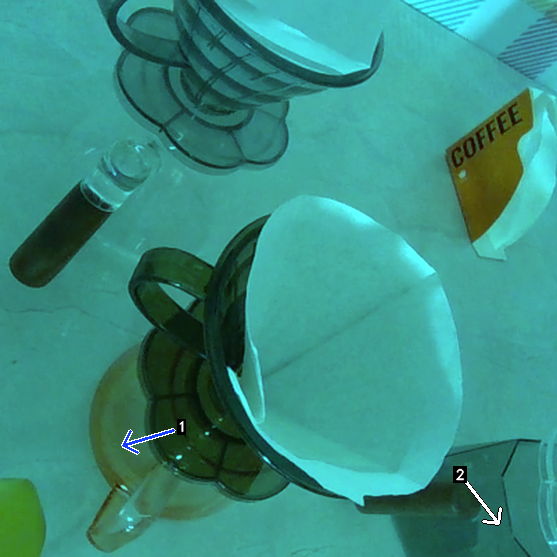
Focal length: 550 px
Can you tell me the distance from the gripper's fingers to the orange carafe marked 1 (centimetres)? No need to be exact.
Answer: 22 centimeters
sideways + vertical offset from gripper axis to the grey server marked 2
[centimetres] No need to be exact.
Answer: 11 centimeters to the right, 18 centimeters down
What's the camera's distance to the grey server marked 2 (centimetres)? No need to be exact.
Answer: 31 centimeters
